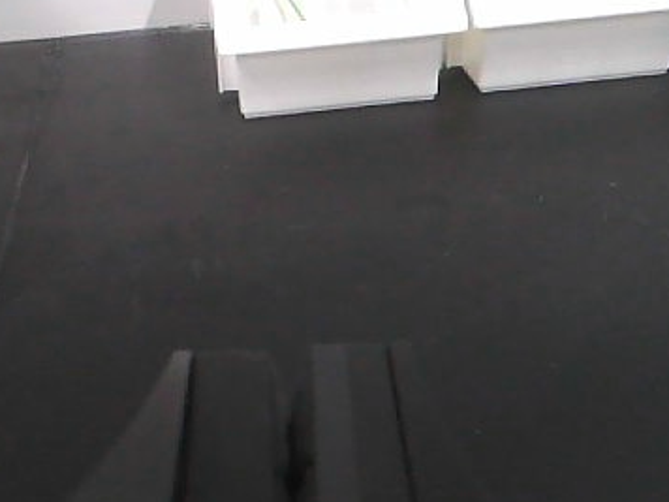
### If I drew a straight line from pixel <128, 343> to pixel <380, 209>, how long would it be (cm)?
It comes to 15.9 cm.

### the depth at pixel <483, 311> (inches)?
16.4 in.

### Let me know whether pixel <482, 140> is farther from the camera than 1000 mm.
no

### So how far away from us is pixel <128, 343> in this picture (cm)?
Roughly 40.5 cm from the viewpoint.

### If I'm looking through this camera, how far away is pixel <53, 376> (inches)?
Estimated at 15.3 in.

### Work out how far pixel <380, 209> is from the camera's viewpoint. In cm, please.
About 49.5 cm.

